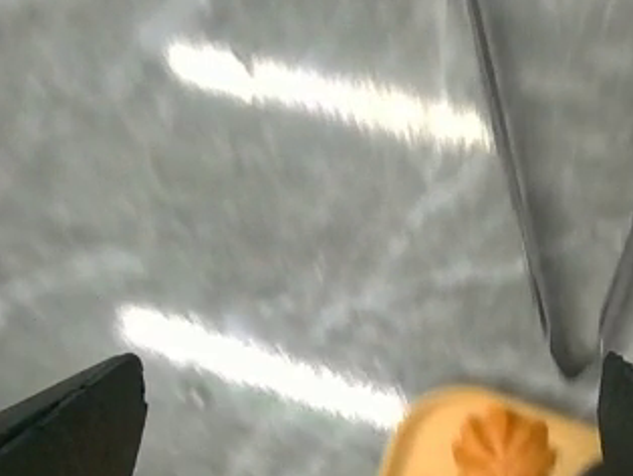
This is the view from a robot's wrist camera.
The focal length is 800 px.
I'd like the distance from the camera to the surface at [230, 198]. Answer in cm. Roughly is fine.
~37 centimetres

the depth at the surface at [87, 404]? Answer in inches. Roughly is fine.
~5 inches

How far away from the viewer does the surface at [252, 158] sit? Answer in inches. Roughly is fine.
~14 inches

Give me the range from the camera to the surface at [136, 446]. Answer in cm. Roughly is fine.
~15 centimetres

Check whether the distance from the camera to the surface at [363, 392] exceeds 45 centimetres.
nope

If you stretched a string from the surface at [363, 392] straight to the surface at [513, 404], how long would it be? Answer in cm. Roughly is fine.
~7 centimetres

